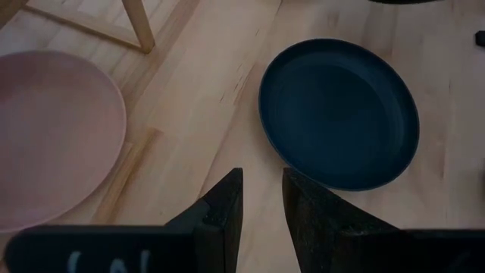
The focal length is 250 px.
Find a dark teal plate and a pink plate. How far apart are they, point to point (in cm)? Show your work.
Dark teal plate: at (339, 113), depth ≈ 31.3 cm
Pink plate: at (63, 116), depth ≈ 27.9 cm
Offset across the image ≈ 32.9 cm
Depth offset = 31.3 - 27.9 = 3.4 cm
Total distance = √(offset across the image² + depth offset²) = √(32.9² + 3.4²) = 33.1 cm
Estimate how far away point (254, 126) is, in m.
0.304
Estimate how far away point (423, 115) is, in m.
0.338
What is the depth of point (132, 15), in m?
0.266
